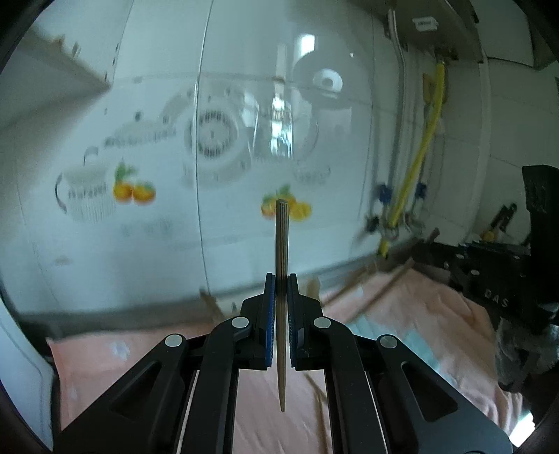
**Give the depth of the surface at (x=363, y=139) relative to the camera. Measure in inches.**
15.2

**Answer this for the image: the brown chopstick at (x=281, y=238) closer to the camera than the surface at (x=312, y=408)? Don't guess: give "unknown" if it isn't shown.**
yes

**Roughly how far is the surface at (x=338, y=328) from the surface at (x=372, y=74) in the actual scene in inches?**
18.5

